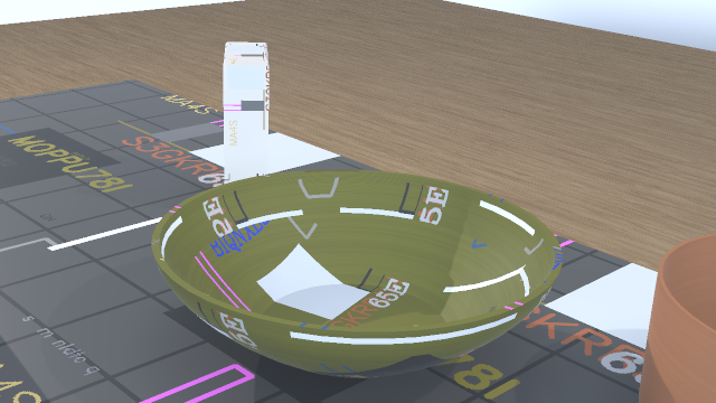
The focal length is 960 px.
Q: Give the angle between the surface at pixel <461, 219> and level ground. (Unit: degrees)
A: 52
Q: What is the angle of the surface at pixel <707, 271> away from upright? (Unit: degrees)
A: 0
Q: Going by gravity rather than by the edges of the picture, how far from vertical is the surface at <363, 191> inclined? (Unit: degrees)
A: 31
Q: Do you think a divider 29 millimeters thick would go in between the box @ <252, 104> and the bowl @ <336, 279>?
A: yes
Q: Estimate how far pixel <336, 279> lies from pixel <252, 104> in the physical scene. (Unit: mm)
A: 122
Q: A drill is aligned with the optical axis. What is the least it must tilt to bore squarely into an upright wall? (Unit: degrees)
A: 21
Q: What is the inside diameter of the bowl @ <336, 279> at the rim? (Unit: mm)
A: 165
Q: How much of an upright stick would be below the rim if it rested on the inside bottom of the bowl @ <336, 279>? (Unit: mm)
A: 43
